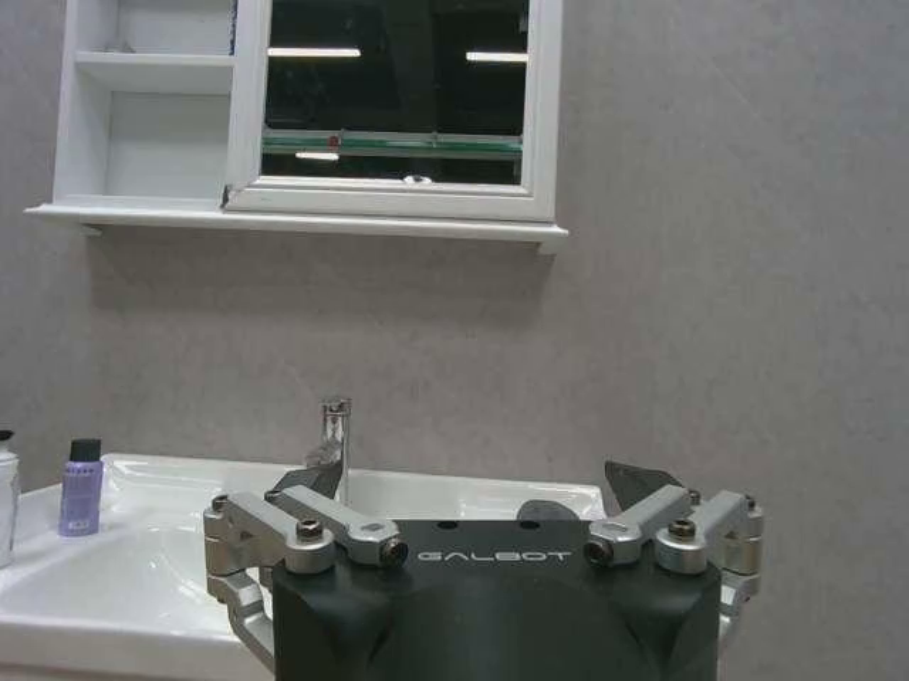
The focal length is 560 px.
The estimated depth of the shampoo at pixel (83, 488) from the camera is 70.7 centimeters.
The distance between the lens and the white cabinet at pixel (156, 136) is 92.3 centimeters.
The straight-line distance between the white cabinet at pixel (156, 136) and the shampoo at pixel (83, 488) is 58.0 centimeters.
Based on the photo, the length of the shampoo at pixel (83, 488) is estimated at 12.3 centimeters.
